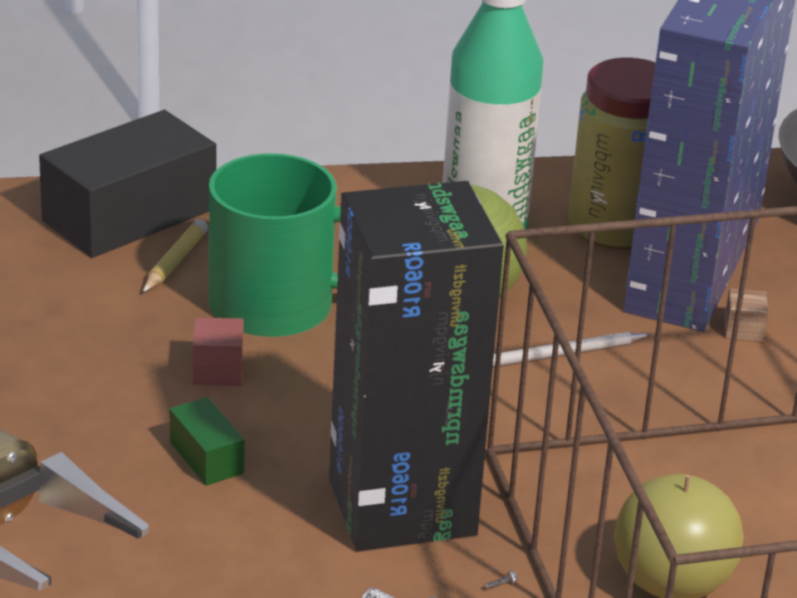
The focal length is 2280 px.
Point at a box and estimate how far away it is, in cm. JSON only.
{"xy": [126, 182], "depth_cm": 147.9}
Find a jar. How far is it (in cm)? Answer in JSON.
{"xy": [611, 147], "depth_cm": 148.4}
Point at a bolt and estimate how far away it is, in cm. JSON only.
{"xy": [508, 578], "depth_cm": 124.0}
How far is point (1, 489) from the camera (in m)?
1.097
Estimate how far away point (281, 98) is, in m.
3.230
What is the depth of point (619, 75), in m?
1.491
